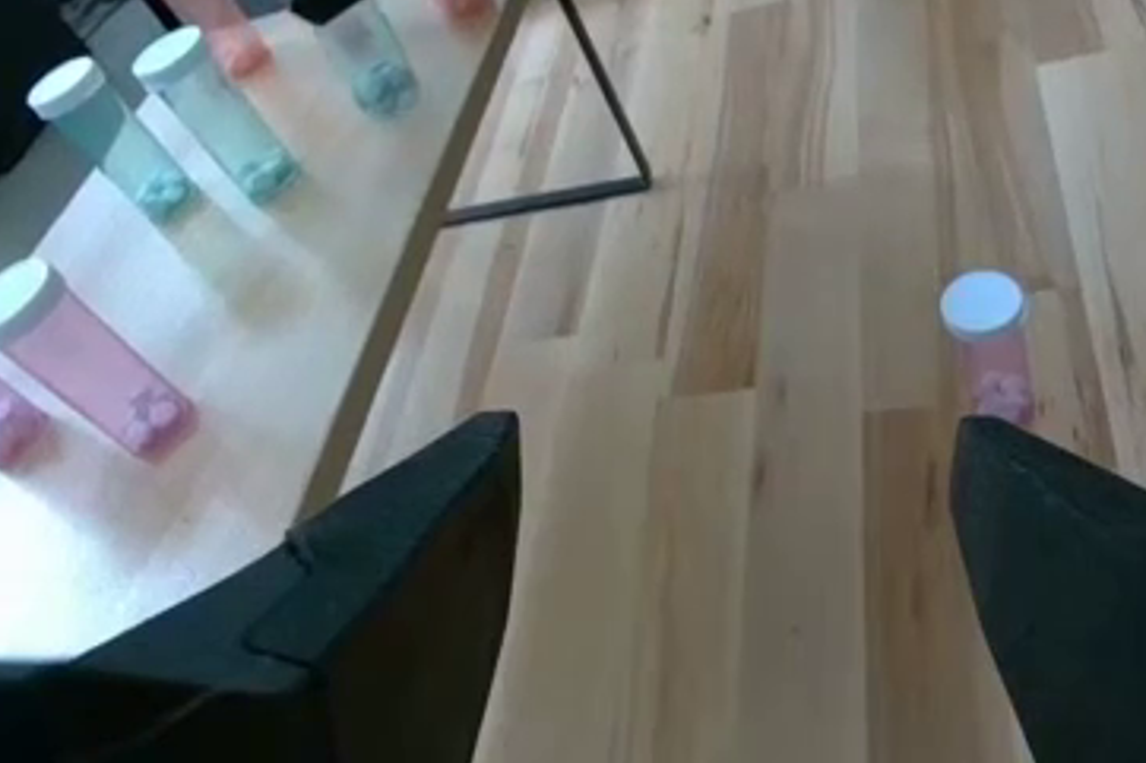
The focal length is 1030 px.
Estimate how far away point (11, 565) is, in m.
0.297
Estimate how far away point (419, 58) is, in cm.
41.0
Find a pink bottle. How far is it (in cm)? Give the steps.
Pixel: (26, 315)
Edges: (58, 393), (106, 326)
Apparent size = sqrt((106 - 58)^2 + (393 - 326)^2) = 82 px
True size ≈ 2.3 cm
Depth = focal length * true size / apparent size = 1030 * 2.3 / 82 = 28.9 cm
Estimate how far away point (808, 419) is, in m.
0.414
